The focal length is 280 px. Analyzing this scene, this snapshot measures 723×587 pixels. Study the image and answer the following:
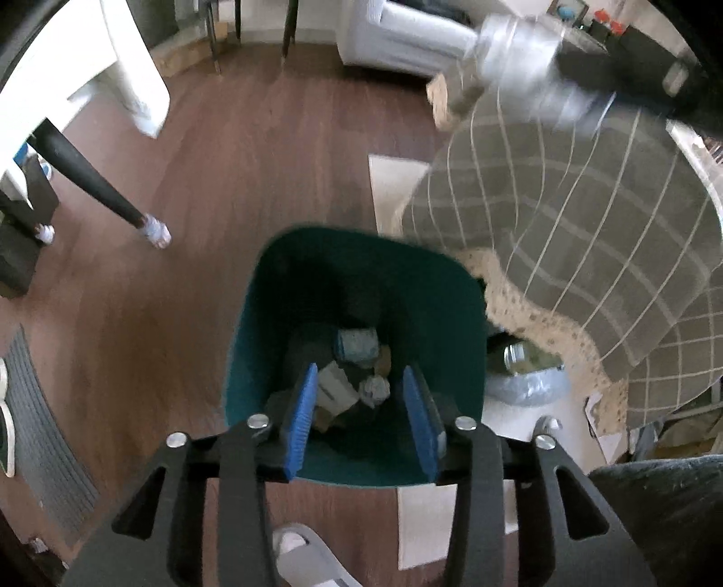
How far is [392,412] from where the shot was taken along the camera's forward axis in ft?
1.39

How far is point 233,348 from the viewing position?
0.659 feet

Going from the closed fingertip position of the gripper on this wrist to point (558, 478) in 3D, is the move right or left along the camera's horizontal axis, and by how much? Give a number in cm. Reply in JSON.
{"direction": "right", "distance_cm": 5.4}

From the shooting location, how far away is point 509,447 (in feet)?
0.21

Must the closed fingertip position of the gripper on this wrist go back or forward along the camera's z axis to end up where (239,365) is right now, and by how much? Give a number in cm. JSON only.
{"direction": "forward", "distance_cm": 8.2}

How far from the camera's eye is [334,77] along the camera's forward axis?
0.83 meters

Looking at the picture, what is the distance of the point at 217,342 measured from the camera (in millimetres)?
466

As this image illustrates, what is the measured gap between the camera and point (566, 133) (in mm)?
138

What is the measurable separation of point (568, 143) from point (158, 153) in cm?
93.7

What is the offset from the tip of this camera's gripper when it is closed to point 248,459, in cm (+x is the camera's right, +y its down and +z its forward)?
(-2.9, 0.7, -7.1)

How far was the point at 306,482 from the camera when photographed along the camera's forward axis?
409 millimetres

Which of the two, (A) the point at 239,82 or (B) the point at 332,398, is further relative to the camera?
(A) the point at 239,82

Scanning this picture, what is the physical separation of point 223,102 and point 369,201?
26.63 inches

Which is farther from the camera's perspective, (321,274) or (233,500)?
(321,274)

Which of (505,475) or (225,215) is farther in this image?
(225,215)

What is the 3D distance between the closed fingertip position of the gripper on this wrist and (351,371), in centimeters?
35.6

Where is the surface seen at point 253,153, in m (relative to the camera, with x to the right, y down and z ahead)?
(-0.283, -0.390, 0.630)

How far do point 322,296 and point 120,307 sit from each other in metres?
0.47

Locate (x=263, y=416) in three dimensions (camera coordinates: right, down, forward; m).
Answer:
(-0.031, 0.037, 0.079)

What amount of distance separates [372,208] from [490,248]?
39.2 cm

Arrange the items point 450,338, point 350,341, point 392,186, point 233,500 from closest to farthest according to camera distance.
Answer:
point 233,500 < point 450,338 < point 350,341 < point 392,186

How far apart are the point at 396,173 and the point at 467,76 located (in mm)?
439

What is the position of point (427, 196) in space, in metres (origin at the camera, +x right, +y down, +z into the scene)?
(0.074, -0.112, 0.282)

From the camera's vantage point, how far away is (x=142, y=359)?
0.42 m

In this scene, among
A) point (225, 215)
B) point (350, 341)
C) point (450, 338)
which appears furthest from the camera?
point (225, 215)

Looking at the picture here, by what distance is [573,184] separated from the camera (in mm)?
131

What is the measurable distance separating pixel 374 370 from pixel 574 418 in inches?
22.77
